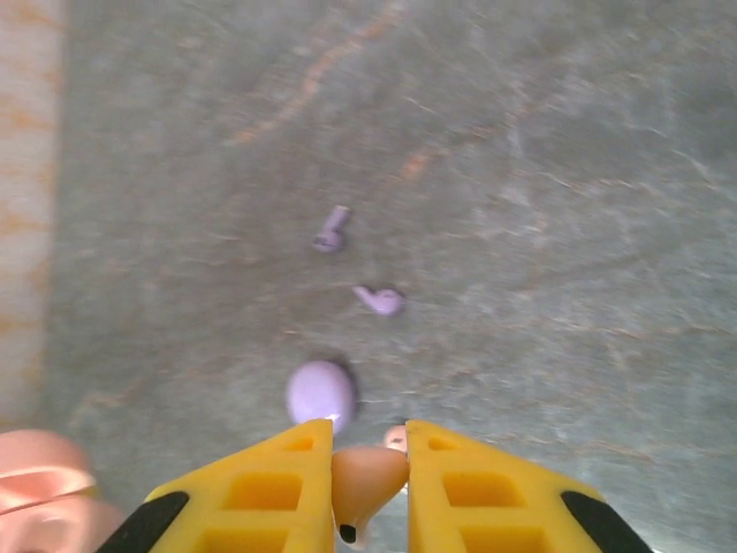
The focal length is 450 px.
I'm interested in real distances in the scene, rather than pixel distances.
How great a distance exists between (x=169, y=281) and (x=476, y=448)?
40.4 cm

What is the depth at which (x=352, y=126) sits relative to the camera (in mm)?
303

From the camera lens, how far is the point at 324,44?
0.319 meters

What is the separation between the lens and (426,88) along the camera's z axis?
0.271 metres

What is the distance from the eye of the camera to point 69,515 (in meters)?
0.124

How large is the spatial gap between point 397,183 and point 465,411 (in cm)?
14.1

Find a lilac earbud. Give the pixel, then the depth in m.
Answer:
(332,229), 0.302 m

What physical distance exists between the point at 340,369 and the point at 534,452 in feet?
0.415

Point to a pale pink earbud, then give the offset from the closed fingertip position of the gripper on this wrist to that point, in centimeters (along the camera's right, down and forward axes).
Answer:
(366,482), offset (-0.2, 0.6, -0.5)

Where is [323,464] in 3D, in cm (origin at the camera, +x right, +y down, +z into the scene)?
(-0.8, 3.0, 7.1)

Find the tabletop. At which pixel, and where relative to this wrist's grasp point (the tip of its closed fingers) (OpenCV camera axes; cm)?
(553, 173), offset (9.1, -8.6, 13.5)

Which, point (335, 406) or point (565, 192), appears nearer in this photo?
point (565, 192)

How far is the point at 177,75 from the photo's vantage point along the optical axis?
0.425 metres

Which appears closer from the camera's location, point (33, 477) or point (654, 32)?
point (33, 477)

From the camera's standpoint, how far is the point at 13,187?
616mm

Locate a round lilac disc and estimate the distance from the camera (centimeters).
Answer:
(320,392), 28.7 centimeters

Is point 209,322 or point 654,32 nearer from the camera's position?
point 654,32

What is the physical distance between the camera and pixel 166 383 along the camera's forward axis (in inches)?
16.59

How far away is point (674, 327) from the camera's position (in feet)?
0.645

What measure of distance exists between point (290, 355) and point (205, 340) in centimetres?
10.3

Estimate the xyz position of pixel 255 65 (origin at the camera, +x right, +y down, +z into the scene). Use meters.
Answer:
(-0.095, -0.168, 0.362)
